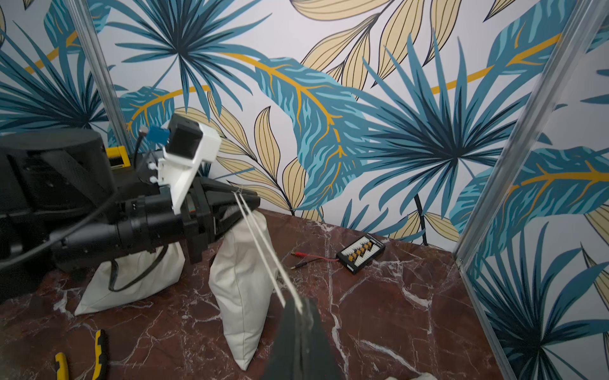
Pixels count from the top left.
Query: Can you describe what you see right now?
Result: I see a black robot arm beside white fabric items on a reddish-brown marbled surface, with panels of blue and gold leaf patterns behind.
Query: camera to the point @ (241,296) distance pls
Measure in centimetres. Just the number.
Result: 33.5
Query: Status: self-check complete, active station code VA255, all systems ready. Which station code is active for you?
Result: The active station code is VA255.
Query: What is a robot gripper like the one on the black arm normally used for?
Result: It is normally used for grasping, holding and moving objects.
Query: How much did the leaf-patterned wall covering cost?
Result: I can't tell from a photo.
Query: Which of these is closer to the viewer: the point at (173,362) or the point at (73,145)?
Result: point at (73,145)
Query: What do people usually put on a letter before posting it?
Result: A postage stamp.
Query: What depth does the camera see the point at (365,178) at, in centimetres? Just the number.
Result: 65.9
